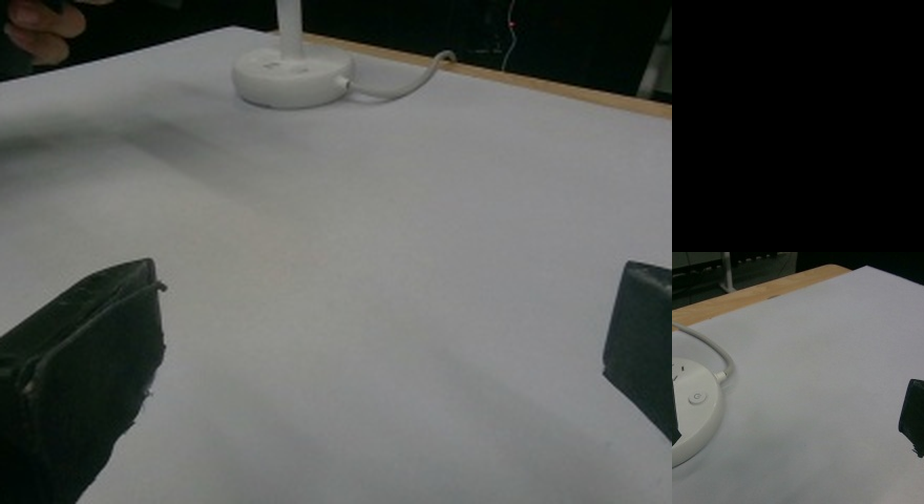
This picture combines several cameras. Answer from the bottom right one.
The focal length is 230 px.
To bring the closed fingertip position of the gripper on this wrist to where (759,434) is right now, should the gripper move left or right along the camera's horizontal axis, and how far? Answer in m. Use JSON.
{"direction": "left", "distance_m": 0.030}

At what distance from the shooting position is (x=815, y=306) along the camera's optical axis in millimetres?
396

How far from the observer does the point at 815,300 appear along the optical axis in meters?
0.410

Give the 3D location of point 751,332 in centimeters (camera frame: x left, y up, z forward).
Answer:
(6.8, 6.6, 32.4)

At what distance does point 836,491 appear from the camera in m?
0.183

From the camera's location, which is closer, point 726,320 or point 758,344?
point 758,344

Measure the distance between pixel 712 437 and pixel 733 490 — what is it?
5.3 centimetres

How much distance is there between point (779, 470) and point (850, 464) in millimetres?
61

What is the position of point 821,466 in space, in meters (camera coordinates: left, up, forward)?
(-0.019, -0.075, 0.196)

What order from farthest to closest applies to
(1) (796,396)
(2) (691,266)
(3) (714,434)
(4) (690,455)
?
(2) (691,266) → (1) (796,396) → (3) (714,434) → (4) (690,455)

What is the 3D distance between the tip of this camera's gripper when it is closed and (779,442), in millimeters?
107

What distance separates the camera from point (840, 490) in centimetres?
18.5

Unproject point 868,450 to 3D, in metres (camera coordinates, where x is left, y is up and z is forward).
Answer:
(-0.062, -0.065, 0.213)

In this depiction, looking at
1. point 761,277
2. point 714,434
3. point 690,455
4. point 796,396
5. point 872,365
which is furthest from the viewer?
point 761,277

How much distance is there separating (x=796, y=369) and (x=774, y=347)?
5.0cm

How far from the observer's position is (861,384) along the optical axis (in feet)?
0.893

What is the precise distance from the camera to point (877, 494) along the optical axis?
18.7 cm

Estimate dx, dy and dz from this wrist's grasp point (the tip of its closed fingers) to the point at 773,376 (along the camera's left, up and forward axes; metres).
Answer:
(0.023, 0.009, 0.152)

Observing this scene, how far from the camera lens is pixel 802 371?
0.278 meters

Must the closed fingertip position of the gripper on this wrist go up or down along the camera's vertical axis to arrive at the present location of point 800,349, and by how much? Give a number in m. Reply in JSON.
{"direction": "up", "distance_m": 0.046}

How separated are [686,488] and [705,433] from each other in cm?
4.4

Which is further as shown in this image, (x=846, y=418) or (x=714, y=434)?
(x=846, y=418)

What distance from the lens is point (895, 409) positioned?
252mm

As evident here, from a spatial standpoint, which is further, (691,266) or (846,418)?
(691,266)

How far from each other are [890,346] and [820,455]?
201 millimetres

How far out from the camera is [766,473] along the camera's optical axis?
7.27 inches

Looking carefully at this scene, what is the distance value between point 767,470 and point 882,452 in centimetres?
10.4
